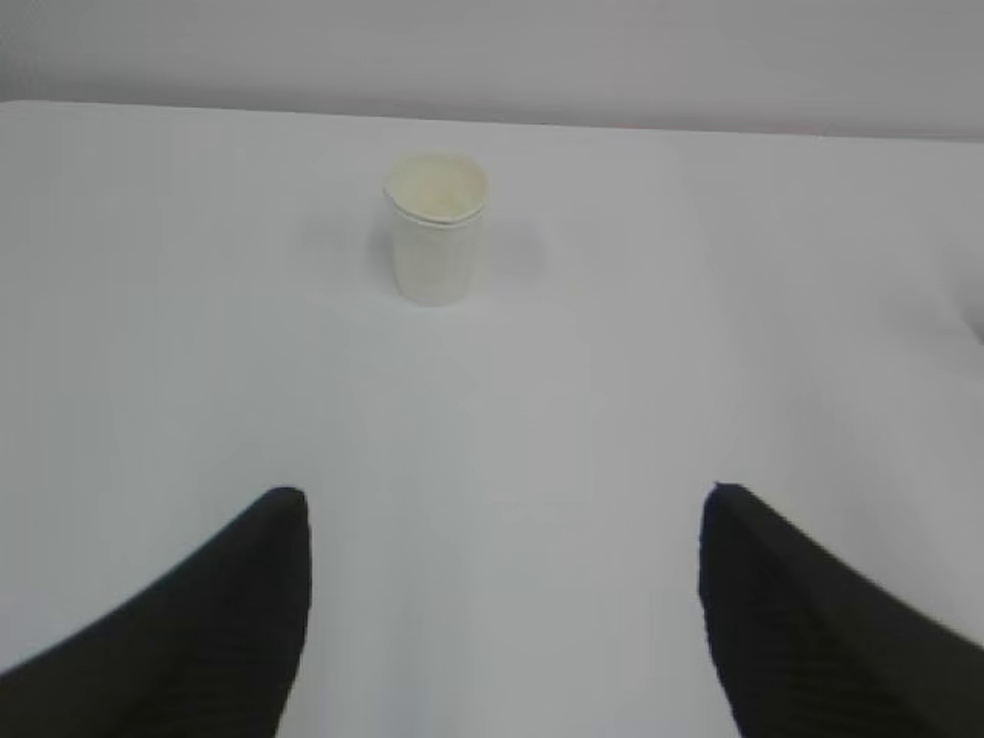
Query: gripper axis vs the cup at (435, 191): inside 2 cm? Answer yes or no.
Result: no
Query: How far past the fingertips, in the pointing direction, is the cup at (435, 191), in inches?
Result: 16.5 in
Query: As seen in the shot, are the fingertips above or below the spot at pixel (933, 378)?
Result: below
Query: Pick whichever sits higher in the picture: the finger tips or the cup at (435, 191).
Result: the cup at (435, 191)
